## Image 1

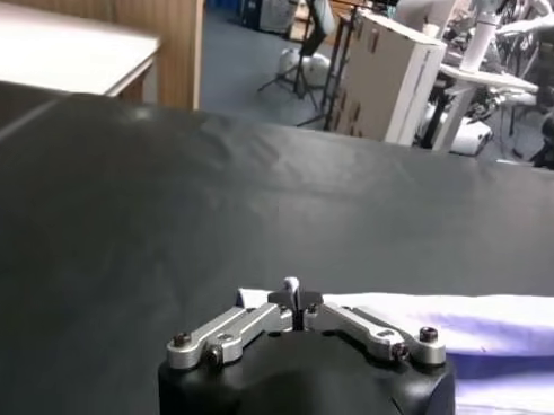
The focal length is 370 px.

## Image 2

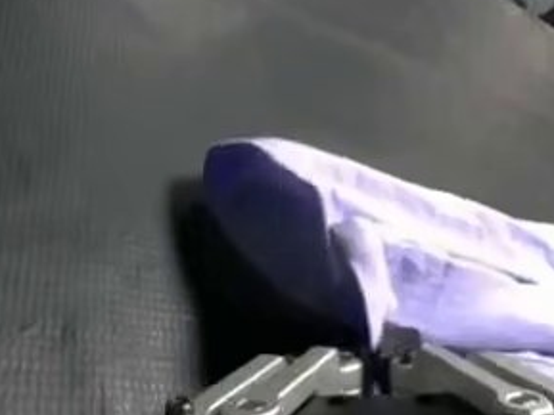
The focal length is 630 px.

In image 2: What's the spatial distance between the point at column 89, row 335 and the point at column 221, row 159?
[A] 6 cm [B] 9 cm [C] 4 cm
B
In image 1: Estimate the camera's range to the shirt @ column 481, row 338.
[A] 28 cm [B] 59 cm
A
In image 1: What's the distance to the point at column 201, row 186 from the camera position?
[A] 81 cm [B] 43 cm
B
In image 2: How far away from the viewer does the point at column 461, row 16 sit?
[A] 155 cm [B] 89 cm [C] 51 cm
C
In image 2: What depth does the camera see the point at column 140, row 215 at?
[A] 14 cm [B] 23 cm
B
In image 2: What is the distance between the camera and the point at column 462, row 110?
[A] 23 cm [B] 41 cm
B
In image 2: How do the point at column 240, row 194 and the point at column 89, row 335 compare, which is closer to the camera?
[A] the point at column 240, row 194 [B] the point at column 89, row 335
B
